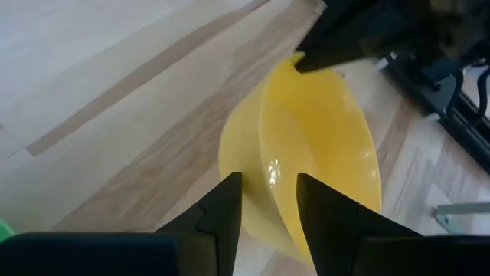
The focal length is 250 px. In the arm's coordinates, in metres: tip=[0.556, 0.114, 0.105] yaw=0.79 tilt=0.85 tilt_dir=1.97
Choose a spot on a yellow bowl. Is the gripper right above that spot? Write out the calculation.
Yellow bowl: pixel (296, 130)
Spot straight below the gripper: (206, 212)
Offset right in the picture ≈ 0.036 m
Offset up in the picture ≈ 0.044 m
Picture right, in the arm's axes = (cos(yaw), sin(yaw)) = (cos(0.79), sin(0.79)) = (0.704, 0.710)
Picture up, in the arm's axes = (-sin(yaw), cos(yaw)) = (-0.710, 0.704)
Move = offset right × picture right + offset up × picture up = 0.036 × (0.704, 0.710) + 0.044 × (-0.710, 0.704) = (-0.006, 0.057) m
Target = tip + move = (0.556, 0.114) + (-0.006, 0.057) = (0.550, 0.171) m
Distance to move = √((-0.006)² + 0.057²) = 0.057 m
Lined up (within 0.02 m)? 0.057 ≥ 0.02, so no
